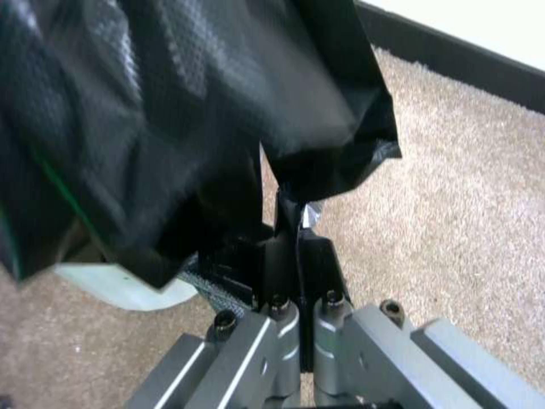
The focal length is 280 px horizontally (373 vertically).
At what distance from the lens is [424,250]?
1.189 ft

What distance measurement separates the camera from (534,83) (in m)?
0.49

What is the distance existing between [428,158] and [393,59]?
169 millimetres

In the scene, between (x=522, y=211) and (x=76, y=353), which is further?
(x=522, y=211)

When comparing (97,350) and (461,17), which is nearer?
(97,350)

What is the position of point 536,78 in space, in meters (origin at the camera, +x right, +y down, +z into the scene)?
(0.475, -0.173, 0.488)

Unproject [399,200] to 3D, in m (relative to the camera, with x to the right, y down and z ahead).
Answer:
(0.180, -0.007, 0.386)

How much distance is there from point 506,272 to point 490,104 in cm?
24.8

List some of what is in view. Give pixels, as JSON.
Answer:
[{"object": "bin", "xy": [125, 287]}, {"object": "trash bag", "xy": [170, 113]}]

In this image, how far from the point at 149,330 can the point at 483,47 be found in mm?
631

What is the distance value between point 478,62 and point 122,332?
64.2cm

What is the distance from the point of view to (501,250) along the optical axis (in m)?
0.38

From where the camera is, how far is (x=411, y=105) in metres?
0.46

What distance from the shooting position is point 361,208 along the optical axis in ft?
1.23

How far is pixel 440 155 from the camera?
42.7 centimetres

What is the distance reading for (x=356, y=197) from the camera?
1.246ft

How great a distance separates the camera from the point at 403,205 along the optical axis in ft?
1.26
